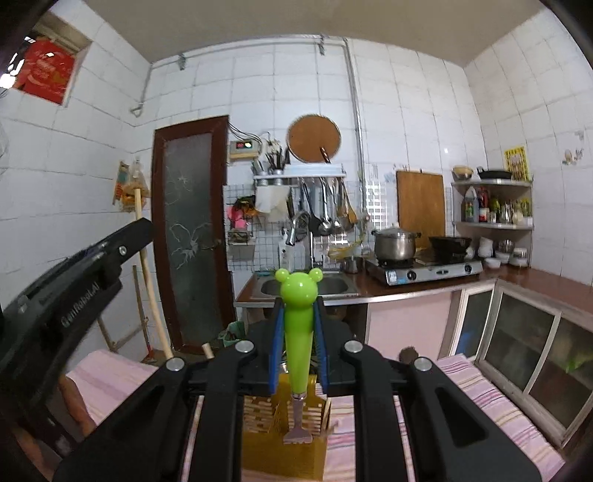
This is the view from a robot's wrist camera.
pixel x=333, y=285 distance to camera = 120 cm
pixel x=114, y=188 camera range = 130 cm
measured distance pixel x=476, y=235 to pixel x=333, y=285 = 138 cm
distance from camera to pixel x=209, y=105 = 143 cm
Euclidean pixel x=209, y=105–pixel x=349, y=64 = 115 cm
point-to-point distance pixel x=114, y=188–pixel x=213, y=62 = 130 cm
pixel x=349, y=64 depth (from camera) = 138 cm
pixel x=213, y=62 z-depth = 137 cm
